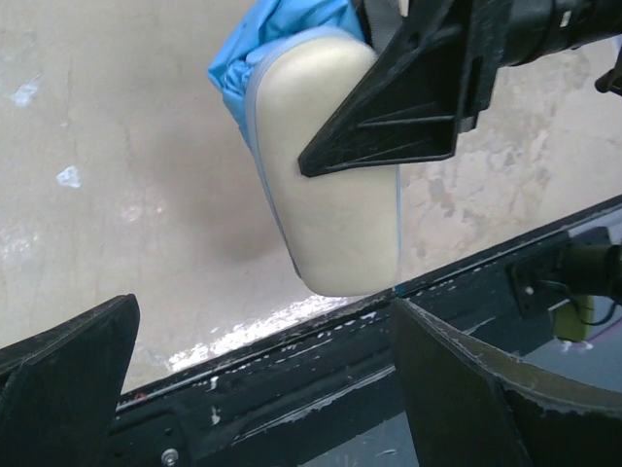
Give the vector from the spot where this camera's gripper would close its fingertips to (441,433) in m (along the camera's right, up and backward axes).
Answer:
(0.048, -0.022, 0.046)

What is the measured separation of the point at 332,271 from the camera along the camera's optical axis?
0.25m

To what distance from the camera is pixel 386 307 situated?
44.7 centimetres

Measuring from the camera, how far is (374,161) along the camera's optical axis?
0.671 ft

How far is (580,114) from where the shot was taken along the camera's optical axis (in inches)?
24.12

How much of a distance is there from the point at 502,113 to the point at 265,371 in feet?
1.40

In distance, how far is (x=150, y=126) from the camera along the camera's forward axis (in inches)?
13.69

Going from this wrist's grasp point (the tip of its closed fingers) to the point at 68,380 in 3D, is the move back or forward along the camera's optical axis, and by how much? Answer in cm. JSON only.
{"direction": "back", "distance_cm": 5.2}

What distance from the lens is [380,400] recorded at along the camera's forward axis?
0.43 meters

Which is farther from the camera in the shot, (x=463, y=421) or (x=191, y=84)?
(x=191, y=84)

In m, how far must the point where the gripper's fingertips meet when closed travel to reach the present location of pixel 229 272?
0.23

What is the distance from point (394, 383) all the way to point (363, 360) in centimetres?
4.4

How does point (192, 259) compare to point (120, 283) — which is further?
point (192, 259)

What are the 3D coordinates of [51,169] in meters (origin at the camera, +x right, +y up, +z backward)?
(-0.202, 0.050, -0.312)

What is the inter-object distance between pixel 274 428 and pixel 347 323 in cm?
12.1

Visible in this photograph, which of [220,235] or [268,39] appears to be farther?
[220,235]

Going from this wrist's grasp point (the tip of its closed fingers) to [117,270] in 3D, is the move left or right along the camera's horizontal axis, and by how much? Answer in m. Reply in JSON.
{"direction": "left", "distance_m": 0.142}

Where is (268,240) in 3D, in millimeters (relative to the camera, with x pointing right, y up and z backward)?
(-41, -7, -394)

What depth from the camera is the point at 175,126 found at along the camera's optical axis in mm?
357

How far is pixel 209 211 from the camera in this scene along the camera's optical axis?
1.209 feet

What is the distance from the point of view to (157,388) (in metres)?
0.34

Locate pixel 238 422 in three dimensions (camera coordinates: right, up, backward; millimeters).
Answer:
(-65, -169, -369)

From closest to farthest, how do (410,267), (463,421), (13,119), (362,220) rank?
(463,421)
(362,220)
(13,119)
(410,267)

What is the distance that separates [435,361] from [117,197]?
0.997 ft

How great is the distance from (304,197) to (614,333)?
604 mm

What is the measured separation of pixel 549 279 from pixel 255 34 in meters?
0.49

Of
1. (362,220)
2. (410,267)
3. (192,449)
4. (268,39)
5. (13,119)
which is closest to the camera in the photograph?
(268,39)
